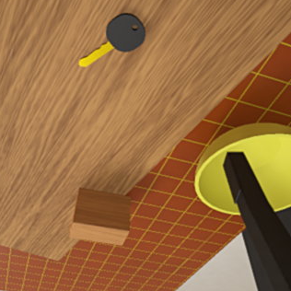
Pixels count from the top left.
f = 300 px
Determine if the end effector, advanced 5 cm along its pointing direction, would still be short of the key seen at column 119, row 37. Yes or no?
yes
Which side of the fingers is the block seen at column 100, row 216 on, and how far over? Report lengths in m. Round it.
0.02 left
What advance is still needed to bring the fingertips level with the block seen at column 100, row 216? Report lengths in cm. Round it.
8
